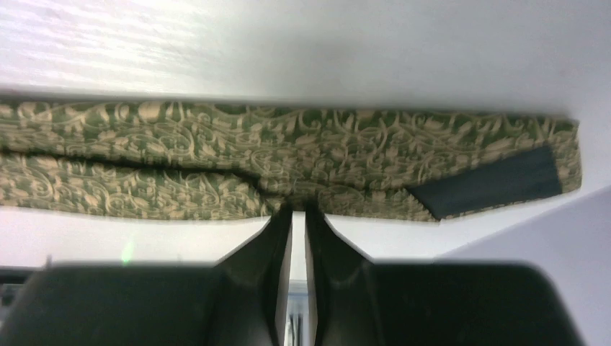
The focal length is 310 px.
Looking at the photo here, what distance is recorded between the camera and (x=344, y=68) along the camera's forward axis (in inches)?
2.95

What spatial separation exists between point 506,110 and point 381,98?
0.037 meters

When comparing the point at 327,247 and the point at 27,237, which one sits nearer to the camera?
the point at 327,247

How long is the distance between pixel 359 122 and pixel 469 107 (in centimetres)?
3.1

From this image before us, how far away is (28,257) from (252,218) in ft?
0.673

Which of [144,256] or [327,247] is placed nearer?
[327,247]

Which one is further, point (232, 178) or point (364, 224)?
point (364, 224)

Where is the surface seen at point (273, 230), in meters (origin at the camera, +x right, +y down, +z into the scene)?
(-0.010, 0.020, 0.108)

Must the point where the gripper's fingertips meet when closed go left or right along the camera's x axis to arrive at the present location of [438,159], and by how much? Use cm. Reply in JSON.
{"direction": "right", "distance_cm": 4.8}

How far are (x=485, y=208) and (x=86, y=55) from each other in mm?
143

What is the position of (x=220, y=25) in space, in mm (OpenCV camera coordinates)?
(-17, -31, 65)

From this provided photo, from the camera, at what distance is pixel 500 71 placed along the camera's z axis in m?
0.076

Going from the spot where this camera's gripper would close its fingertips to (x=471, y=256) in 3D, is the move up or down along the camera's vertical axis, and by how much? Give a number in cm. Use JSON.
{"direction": "down", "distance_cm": 4.2}

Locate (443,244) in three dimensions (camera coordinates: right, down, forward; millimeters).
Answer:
(90, 46, 200)

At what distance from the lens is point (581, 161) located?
0.369 ft

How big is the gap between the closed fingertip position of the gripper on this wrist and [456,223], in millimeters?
90

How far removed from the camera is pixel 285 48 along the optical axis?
7.0 cm

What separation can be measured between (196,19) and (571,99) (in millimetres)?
98

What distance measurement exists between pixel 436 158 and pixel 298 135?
0.047 metres

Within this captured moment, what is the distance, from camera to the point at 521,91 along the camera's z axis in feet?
0.269

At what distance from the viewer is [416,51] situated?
0.232ft

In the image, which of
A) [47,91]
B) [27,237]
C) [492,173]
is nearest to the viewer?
[47,91]

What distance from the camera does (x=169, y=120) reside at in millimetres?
90

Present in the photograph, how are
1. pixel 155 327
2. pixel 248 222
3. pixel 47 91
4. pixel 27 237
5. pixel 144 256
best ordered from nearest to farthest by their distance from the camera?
pixel 155 327
pixel 47 91
pixel 248 222
pixel 27 237
pixel 144 256

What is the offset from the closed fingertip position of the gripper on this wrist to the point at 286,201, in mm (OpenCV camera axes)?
(-4, -6, -21)

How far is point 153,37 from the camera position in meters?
0.067

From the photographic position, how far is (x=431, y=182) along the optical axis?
0.114 meters
